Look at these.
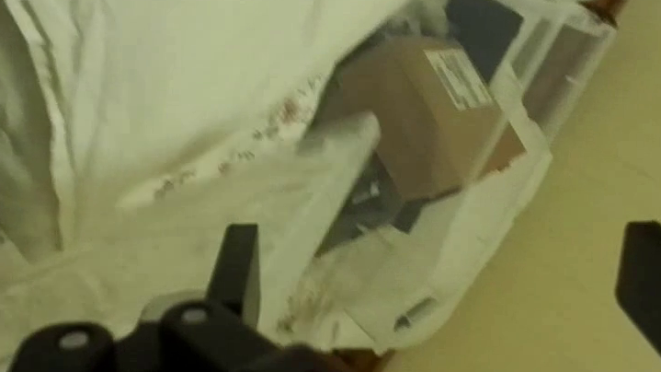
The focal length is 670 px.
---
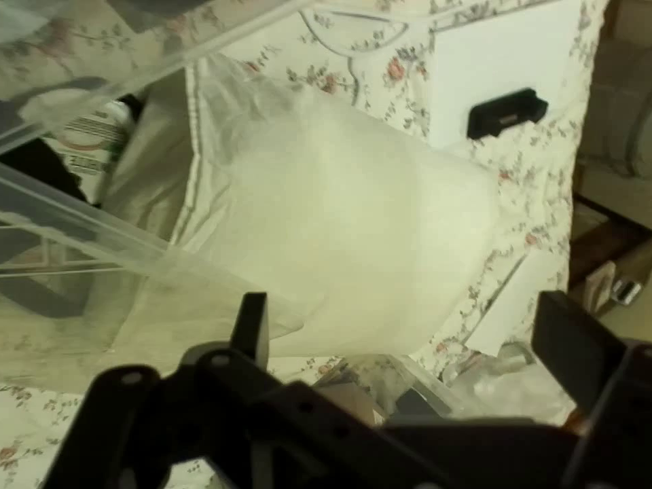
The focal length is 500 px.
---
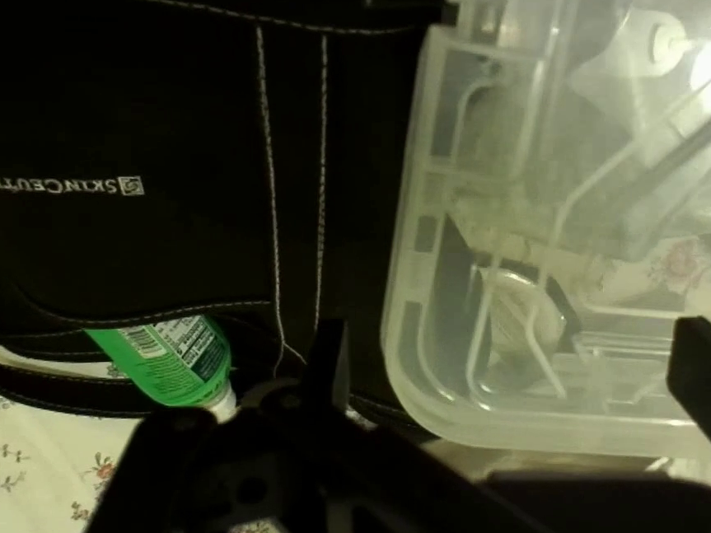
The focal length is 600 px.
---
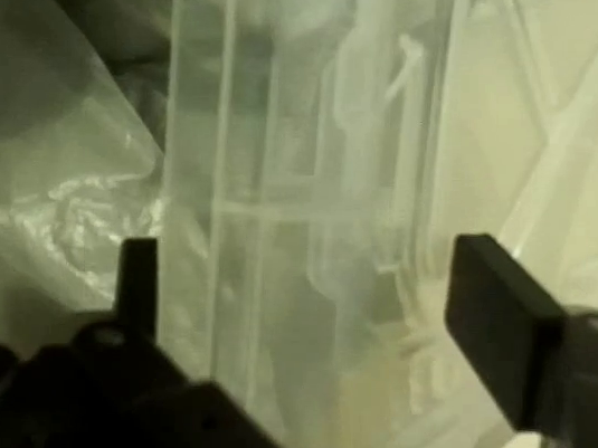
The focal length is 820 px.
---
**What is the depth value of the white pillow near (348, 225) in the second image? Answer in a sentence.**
The white pillow near (348, 225) in the second image sits 25.7 inches from the camera.

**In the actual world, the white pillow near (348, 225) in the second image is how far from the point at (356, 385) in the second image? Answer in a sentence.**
A straight line from the white pillow near (348, 225) in the second image to the point at (356, 385) in the second image would be 22.6 inches long.

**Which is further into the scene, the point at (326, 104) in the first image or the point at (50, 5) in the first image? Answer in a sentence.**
Checking the point at (326, 104) in the first image against the point at (50, 5) in the first image, the farther from the camera turns out to be the point at (326, 104) in the first image.

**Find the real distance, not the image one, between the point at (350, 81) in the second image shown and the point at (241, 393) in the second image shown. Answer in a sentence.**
A straight line from the point at (350, 81) in the second image shown to the point at (241, 393) in the second image shown would be 26.0 inches long.

